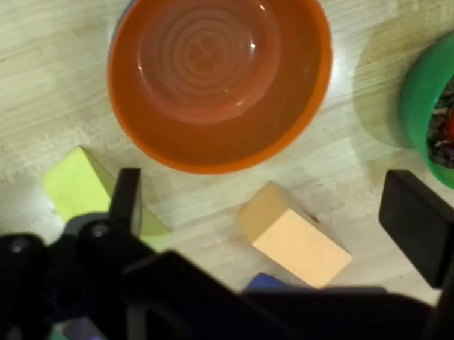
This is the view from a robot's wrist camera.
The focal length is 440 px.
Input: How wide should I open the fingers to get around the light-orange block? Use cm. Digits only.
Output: 4.1
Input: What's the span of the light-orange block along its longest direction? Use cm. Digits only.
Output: 8.3
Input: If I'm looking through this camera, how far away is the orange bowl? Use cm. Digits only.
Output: 27.7
